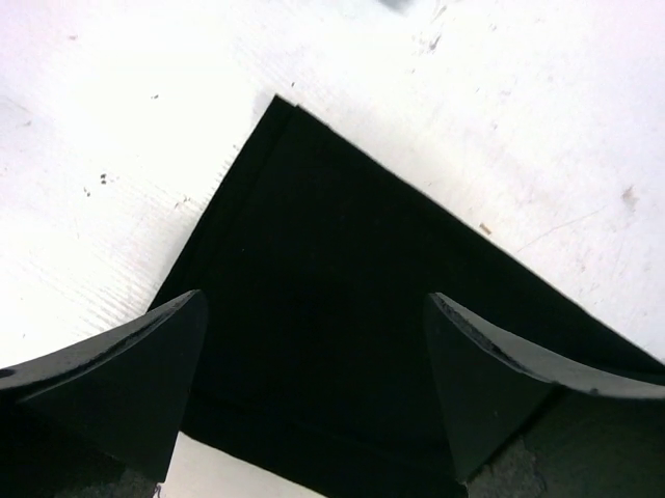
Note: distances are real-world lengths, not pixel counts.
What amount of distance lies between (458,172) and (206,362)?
19.4 centimetres

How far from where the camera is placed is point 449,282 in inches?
10.48

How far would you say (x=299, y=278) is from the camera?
0.777 ft

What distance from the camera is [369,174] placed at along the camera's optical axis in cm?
24.8

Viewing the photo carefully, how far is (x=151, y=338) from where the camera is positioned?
0.102 metres

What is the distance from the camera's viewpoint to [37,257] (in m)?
0.206

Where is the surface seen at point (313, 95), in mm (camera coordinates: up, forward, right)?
(92, 238, -10)

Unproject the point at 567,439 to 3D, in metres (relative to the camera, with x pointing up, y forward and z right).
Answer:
(-0.028, 0.060, 0.035)

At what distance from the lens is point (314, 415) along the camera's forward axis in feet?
0.794

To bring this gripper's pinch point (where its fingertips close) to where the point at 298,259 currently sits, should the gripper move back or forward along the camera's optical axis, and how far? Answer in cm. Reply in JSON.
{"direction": "forward", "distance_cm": 8.7}

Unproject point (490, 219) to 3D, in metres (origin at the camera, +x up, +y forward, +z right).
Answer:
(0.023, 0.275, 0.109)

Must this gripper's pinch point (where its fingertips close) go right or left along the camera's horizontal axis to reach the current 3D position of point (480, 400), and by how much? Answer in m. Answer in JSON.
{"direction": "right", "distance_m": 0.040}

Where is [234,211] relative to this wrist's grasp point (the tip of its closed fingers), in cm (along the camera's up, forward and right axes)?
(4.1, 7.7, -4.8)

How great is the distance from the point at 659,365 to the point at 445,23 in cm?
30.1

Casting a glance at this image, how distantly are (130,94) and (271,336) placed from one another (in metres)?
0.150

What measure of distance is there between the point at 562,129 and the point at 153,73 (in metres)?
0.268

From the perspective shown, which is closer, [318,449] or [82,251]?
[82,251]

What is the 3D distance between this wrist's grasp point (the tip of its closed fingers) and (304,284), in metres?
0.089

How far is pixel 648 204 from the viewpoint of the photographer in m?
0.312

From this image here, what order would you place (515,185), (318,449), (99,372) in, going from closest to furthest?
(99,372) → (318,449) → (515,185)

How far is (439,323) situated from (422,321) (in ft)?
0.436

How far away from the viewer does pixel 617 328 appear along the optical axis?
31.2 cm

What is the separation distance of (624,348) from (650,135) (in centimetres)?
16.3

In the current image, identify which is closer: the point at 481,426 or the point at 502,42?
the point at 481,426

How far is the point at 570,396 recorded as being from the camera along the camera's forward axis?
6.0 centimetres

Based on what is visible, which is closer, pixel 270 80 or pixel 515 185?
pixel 270 80

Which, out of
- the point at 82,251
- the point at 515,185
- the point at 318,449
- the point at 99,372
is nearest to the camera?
the point at 99,372
